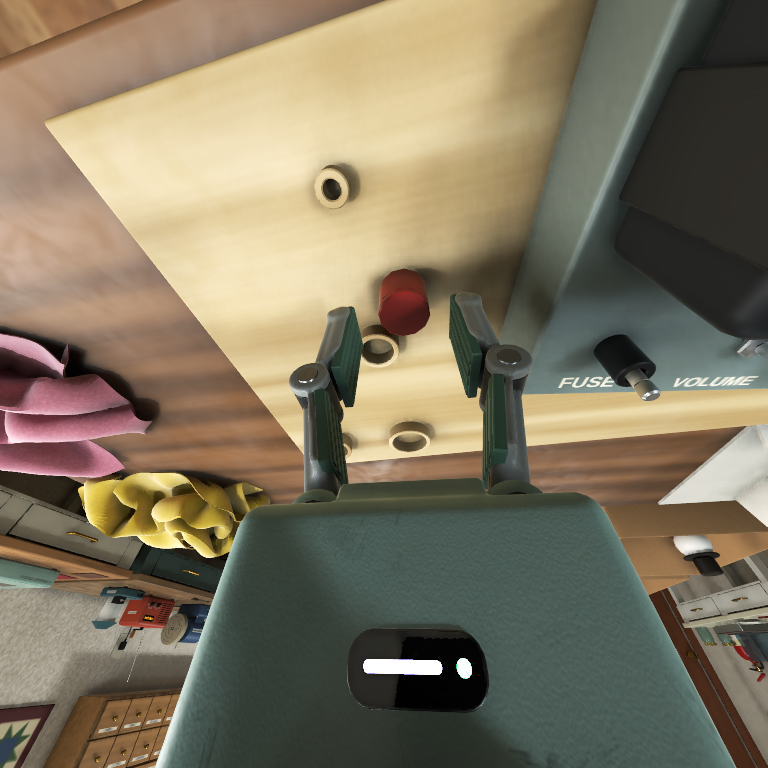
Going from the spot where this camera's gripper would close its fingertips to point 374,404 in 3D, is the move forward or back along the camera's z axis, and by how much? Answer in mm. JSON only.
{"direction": "forward", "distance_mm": 105}

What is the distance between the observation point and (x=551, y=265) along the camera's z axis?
12.2 centimetres

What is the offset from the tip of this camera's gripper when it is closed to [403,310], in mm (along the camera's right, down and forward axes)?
(0, -16, 12)

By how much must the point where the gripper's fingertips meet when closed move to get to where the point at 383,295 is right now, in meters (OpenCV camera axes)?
(-0.010, -0.024, 0.013)

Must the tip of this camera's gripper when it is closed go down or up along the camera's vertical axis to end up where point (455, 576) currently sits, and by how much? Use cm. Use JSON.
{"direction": "down", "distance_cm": 5.2}

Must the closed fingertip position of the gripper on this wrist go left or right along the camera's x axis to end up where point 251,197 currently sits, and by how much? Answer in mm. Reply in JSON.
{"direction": "left", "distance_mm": 71}

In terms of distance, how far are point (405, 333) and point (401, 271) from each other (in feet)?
0.109

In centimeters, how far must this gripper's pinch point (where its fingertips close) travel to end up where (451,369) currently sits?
8.6

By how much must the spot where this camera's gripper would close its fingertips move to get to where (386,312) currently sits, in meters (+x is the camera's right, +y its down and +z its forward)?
(-0.008, -0.015, 0.013)

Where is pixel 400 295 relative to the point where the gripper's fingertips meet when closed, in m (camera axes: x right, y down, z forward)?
(-0.002, -0.022, 0.006)

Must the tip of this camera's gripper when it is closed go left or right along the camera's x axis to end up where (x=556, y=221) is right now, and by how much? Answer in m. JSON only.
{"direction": "right", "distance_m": 0.061}

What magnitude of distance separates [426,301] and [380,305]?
0.023 m

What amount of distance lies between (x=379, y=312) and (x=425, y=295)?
25 mm

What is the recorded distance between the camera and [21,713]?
132.1 centimetres

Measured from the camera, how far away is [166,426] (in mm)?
288

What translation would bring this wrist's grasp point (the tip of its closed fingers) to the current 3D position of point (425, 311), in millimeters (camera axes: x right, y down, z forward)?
(12, -15, 12)

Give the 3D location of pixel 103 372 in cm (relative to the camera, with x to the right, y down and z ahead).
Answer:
(-22.9, -0.9, 23.5)

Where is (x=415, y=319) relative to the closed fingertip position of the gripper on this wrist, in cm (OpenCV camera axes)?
(0.7, -1.2, 1.5)

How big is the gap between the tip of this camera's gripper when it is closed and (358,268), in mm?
53

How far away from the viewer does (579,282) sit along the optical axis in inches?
4.49
